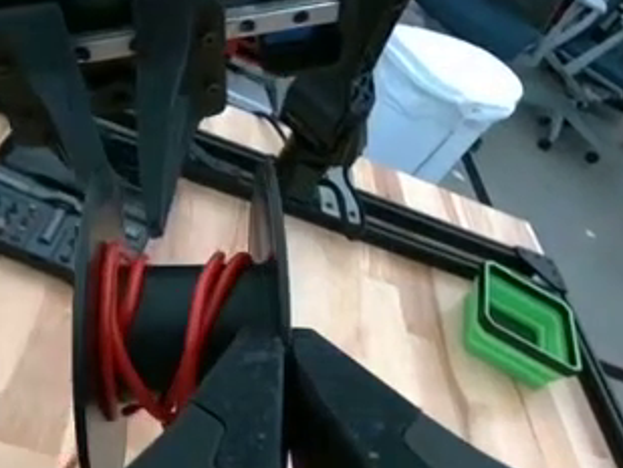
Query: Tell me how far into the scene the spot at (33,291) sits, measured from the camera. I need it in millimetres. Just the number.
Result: 494
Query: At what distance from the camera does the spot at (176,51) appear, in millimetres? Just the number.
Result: 205
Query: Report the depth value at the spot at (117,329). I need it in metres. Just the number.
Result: 0.11
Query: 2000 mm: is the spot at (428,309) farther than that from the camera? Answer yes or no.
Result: no
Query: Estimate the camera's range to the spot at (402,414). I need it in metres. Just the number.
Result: 0.08
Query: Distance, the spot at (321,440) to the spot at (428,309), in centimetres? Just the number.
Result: 67
